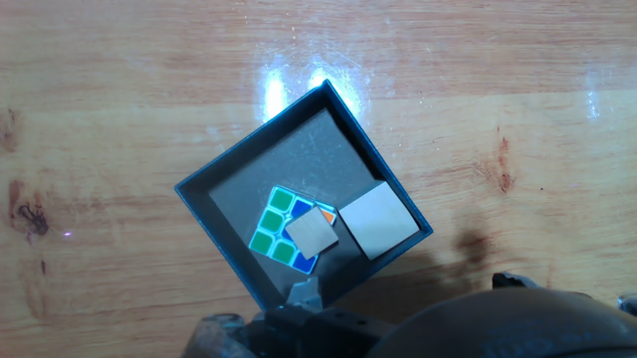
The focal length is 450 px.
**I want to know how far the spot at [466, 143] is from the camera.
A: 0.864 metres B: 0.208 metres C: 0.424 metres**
C: 0.424 metres

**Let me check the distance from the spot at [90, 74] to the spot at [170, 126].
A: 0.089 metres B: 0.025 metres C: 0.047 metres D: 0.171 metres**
A: 0.089 metres

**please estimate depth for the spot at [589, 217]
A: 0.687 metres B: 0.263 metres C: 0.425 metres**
C: 0.425 metres

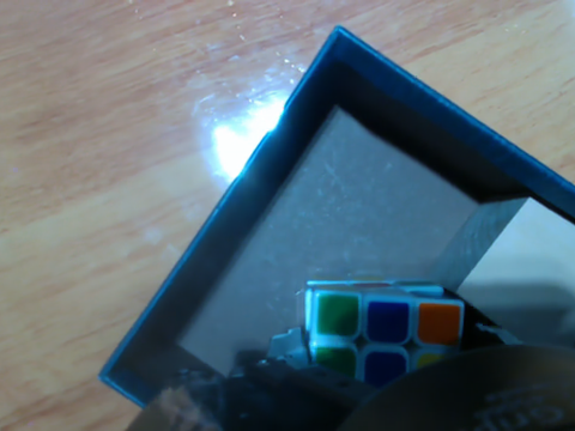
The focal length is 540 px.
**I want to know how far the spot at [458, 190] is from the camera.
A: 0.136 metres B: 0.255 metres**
B: 0.255 metres

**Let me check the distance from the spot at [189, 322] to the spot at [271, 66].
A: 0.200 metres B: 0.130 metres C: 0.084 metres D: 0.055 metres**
B: 0.130 metres

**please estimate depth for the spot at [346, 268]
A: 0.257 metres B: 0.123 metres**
A: 0.257 metres

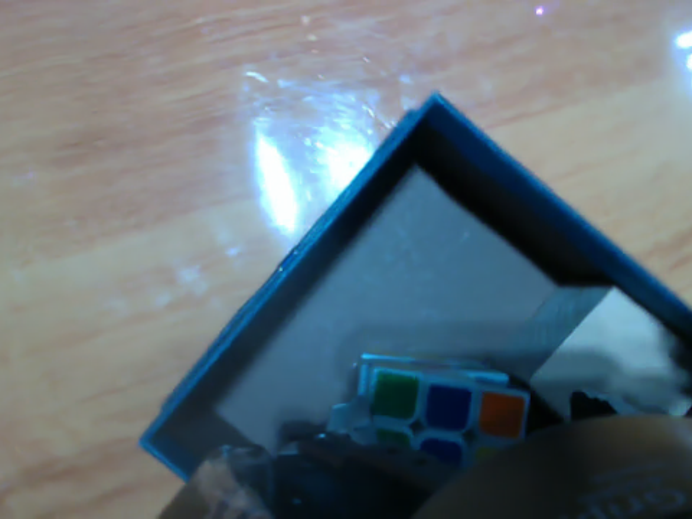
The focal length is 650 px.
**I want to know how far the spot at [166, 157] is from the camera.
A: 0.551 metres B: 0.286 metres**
B: 0.286 metres

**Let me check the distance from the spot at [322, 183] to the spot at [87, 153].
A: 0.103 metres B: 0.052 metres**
A: 0.103 metres

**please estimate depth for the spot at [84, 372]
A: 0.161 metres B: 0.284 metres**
B: 0.284 metres

